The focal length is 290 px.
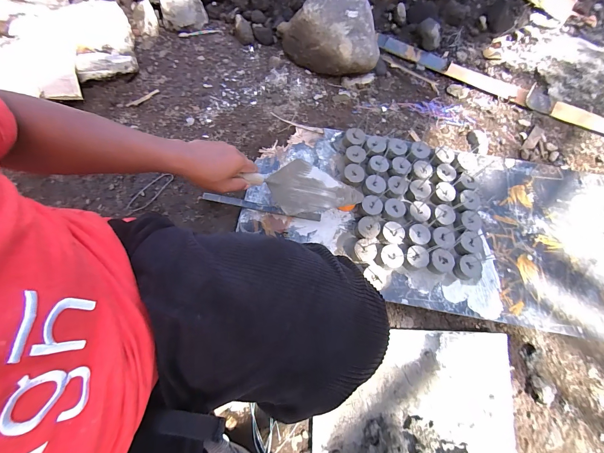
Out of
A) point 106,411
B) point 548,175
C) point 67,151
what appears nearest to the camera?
point 106,411

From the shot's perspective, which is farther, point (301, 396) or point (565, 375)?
point (565, 375)

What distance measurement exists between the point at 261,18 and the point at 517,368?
4.101ft

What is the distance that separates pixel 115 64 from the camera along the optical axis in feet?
2.665

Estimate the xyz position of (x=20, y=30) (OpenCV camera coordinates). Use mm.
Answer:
(-871, -607, 888)

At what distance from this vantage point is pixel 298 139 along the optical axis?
31.56 inches

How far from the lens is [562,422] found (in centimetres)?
63.4

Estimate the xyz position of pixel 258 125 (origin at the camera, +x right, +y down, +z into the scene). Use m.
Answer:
(-0.126, -0.289, 0.825)

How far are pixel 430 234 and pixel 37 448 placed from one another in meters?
0.701

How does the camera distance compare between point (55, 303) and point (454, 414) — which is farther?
point (454, 414)

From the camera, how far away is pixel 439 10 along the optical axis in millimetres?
1036

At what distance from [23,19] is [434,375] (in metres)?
1.524

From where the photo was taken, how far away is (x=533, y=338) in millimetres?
667

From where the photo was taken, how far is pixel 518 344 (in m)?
0.659

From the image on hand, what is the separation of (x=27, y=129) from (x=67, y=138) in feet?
0.123

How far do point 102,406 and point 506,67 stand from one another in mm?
1377

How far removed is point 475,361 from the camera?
24.69 inches

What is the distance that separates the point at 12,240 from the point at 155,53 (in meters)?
0.938

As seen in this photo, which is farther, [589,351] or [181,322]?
[589,351]

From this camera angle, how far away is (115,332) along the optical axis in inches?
10.91

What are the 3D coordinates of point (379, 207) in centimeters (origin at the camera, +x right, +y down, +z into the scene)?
(19.0, -4.7, 70.0)

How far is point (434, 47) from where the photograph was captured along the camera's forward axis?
1010 mm

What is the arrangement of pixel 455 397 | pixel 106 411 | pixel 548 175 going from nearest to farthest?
pixel 106 411 → pixel 455 397 → pixel 548 175
